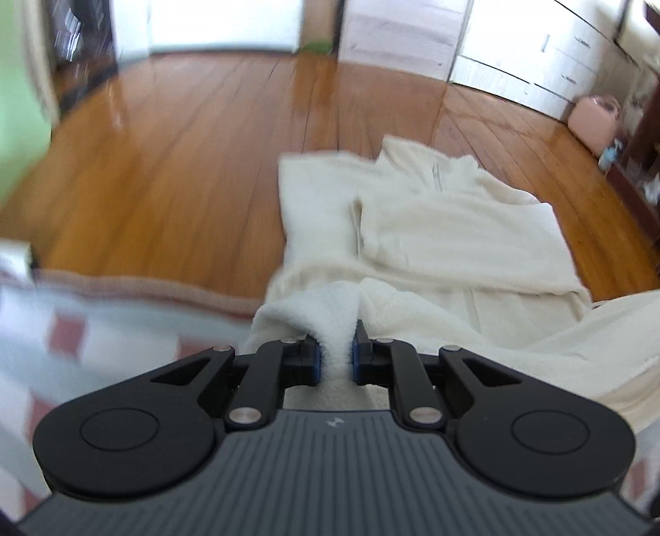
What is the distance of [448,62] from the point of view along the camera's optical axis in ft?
2.84

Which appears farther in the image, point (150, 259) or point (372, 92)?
point (372, 92)

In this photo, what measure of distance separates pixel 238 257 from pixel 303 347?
25.1 centimetres

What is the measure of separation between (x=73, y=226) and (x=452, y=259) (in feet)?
1.77

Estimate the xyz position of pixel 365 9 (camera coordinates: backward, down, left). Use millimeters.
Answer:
(-727, -850, -104)

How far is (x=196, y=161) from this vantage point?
17.23 inches

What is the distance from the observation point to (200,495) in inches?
1.51

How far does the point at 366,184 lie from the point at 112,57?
147.2cm

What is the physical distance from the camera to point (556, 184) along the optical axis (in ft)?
1.92

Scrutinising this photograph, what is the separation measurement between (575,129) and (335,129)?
1.18 metres

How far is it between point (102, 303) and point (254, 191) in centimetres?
25.2

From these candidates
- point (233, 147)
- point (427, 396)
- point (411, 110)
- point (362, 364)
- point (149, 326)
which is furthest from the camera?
point (411, 110)

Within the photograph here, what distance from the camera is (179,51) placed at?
0.89 meters

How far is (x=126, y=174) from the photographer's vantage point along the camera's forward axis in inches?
15.95

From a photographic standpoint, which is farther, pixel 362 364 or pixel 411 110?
pixel 411 110

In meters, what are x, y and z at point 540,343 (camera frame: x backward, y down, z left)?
(-0.314, 0.096, -0.263)

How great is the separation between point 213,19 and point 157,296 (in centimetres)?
110.4

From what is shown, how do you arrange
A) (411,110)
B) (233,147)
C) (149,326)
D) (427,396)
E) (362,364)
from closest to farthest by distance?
(427,396), (362,364), (149,326), (233,147), (411,110)

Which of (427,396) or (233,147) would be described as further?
(233,147)

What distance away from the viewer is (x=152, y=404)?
59 millimetres

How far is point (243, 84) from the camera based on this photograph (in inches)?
26.33

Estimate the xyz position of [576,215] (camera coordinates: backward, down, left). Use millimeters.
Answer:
(-519, -119, -548)

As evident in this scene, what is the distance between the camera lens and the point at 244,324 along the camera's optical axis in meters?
0.31
